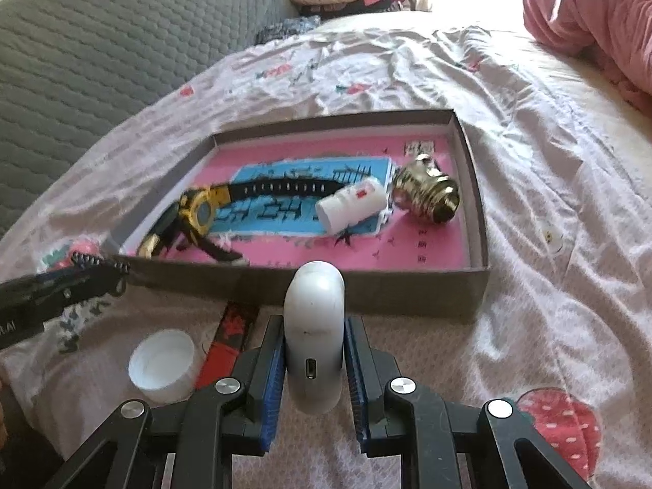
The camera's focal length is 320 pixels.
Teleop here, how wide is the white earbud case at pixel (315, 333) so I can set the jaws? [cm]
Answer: 2
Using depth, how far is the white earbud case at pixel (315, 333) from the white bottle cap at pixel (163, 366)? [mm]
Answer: 130
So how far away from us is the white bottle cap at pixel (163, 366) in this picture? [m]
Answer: 0.17
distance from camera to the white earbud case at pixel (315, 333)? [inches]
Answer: 4
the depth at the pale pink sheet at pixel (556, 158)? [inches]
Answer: 10
